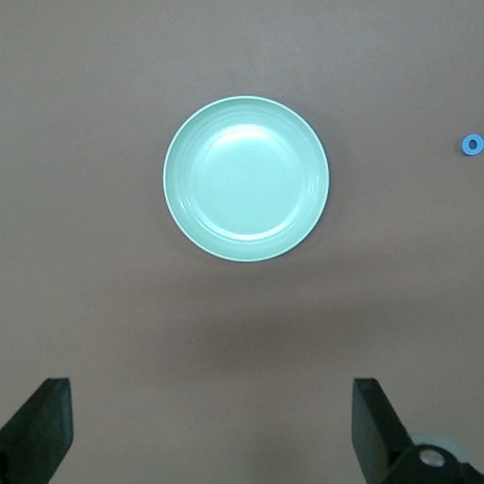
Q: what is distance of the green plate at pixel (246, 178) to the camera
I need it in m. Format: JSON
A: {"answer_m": 0.584}
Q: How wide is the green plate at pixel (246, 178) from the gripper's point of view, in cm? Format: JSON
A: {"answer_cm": 19.8}
